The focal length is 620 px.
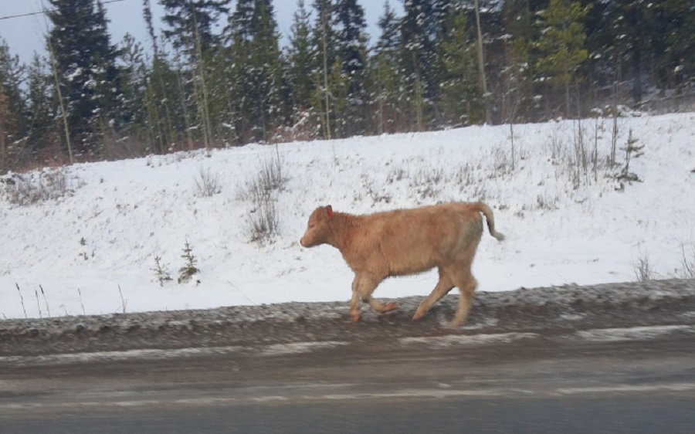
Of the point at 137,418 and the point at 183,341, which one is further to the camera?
the point at 183,341

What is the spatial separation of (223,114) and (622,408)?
42.5 metres

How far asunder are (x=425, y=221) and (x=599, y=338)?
79.5 inches

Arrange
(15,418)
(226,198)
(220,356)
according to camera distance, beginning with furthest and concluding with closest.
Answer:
(226,198) > (220,356) > (15,418)

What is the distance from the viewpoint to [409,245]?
257 inches

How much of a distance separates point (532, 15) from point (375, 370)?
3670cm

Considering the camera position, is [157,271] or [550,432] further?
[157,271]

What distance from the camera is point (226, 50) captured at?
46.2 meters

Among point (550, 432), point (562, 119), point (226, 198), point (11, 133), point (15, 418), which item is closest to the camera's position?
point (550, 432)

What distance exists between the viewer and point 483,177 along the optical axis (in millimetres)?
18234

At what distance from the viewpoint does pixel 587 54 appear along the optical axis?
3475 centimetres

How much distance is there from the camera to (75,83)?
42.7m

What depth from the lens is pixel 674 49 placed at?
35000mm

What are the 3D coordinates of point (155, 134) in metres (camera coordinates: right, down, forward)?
(-14.10, -6.04, 45.66)

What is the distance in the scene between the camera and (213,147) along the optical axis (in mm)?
27391

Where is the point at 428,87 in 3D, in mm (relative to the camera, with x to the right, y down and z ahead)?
(5943, -9435, 45312)

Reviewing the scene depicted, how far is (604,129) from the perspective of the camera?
769 inches

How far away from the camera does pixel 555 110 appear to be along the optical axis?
3014 cm

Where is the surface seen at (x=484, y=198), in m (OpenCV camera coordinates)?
(3.77, -0.50, 17.09)

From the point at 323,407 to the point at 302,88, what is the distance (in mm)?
40285

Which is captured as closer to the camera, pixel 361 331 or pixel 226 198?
pixel 361 331

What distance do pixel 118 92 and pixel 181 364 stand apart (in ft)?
140

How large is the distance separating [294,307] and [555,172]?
40.3ft
